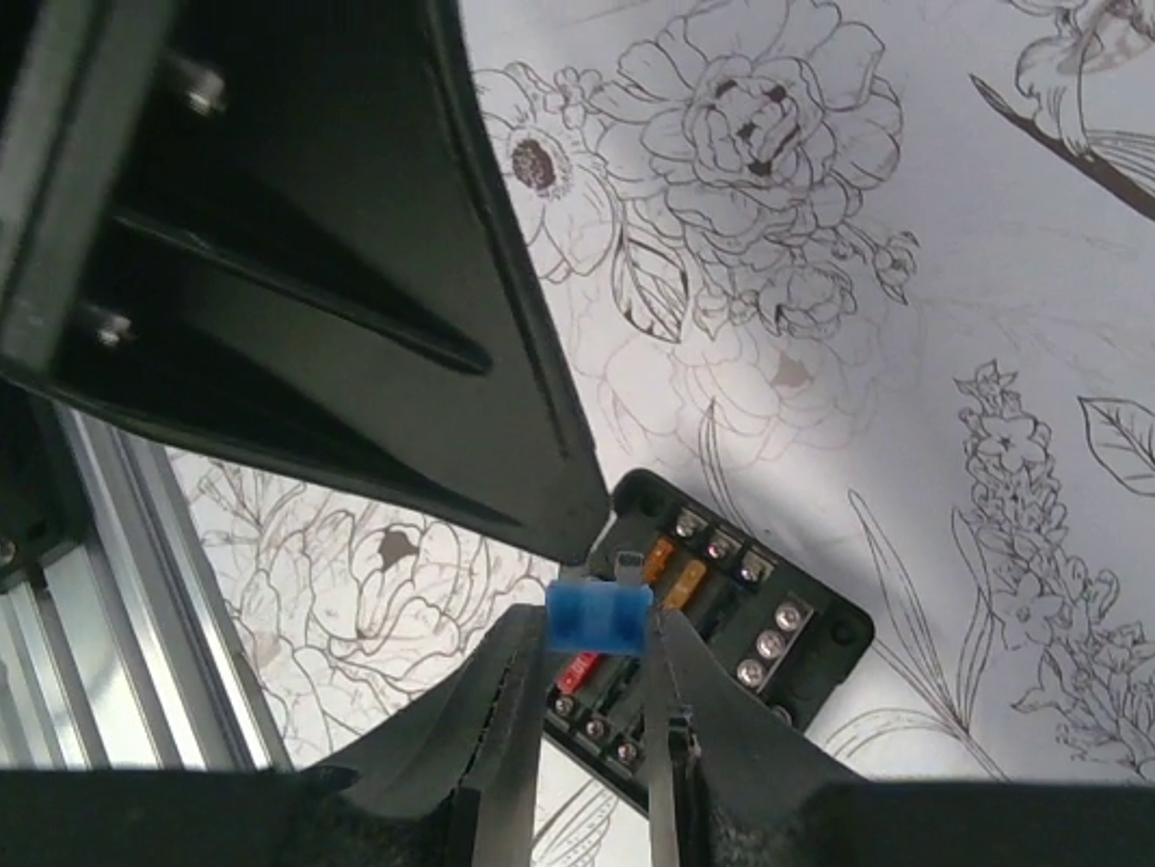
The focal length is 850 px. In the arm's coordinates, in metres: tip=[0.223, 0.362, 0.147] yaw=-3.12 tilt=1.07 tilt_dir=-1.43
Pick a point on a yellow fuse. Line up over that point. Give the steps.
Yellow fuse: at (695, 571)
Going straight down, the gripper lands at: (571, 626)
Error right in the image ≈ 0.009 m
Error up in the image ≈ 0.023 m
Image right, in the arm's axes = (cos(yaw), sin(yaw)) = (cos(-3.12), sin(-3.12)) = (-1.000, -0.022)
Image up, in the arm's axes = (-sin(yaw), cos(yaw)) = (0.022, -1.000)
Move = error right × image right + error up × image up = 0.009 × (-1.000, -0.022) + 0.023 × (0.022, -1.000) = (-0.008, -0.023) m
Goal = tip + move = (0.223, 0.362) + (-0.008, -0.023) = (0.215, 0.339) m
Distance to move = √((-0.008)² + (-0.023)²) = 0.024 m
Already lined up (within 0.02 m)? 0.024 ≥ 0.02, so no
